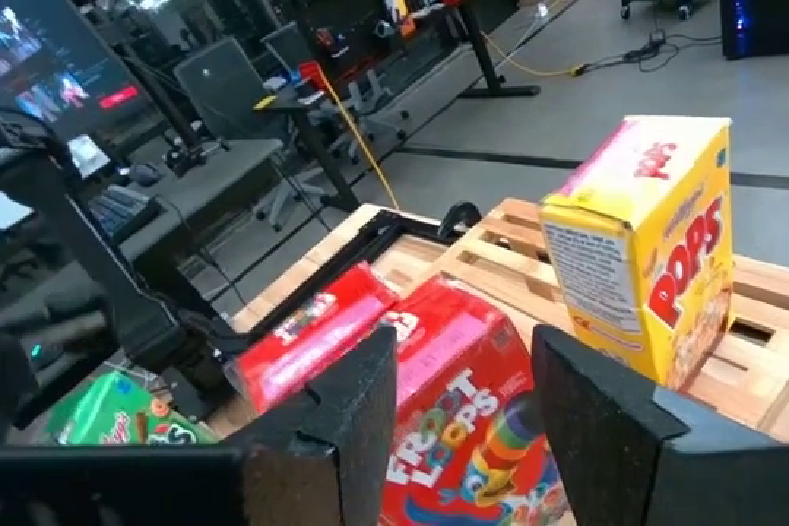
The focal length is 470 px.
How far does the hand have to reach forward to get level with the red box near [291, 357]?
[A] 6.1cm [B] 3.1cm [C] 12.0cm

[A] 6.1cm

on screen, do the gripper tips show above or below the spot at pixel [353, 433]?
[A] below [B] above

[B] above

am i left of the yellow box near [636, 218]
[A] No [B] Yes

[B] Yes

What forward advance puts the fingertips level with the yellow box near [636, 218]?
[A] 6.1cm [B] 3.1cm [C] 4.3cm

[A] 6.1cm

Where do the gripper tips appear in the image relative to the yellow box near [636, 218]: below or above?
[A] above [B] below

[B] below

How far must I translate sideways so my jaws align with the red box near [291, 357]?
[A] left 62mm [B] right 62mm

[A] left 62mm

